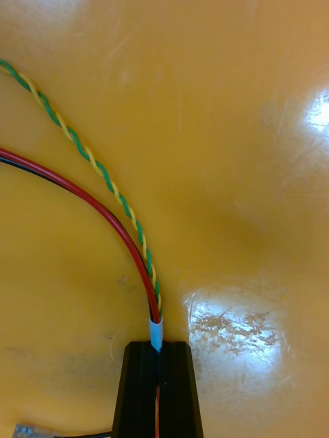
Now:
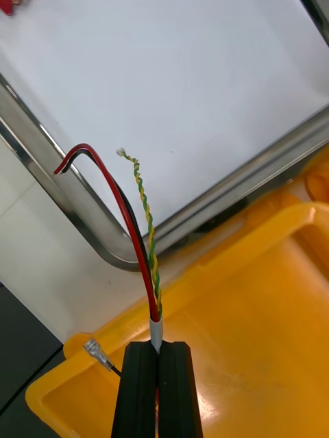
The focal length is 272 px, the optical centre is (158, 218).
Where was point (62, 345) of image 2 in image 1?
out of view
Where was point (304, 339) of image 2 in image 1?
[212, 143]
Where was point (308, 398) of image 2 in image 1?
[310, 326]
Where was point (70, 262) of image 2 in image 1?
out of view
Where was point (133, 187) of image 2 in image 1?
out of view
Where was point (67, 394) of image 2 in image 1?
out of view
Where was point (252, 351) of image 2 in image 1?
[81, 257]
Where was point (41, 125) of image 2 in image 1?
out of view
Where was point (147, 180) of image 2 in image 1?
out of view
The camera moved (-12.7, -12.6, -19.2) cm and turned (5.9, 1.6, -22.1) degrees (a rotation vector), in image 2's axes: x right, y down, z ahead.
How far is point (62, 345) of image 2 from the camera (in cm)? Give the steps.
Match in image 1: out of view, so can't triangulate
Estimated depth: about 30.9 cm
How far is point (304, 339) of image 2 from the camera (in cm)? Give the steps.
Match in image 1: (212, 143)
Lens distortion: small
With the camera's turn undone = (212, 143) rotated by (-5.9, -1.6, 22.1) degrees = (222, 196)
Disparity in y = 196 - 339 = -143 px
Pixels from centre = 196 - 218 = -22 px
Depth = (focal length * move down - pixels from centre * move ahead) / disparity = (272 * (-12.6) - (-22) * (-19.2)) / (-143) = (-3427.2 - 422.4) / (-143) = -3849.6 / (-143) = 26.9 cm
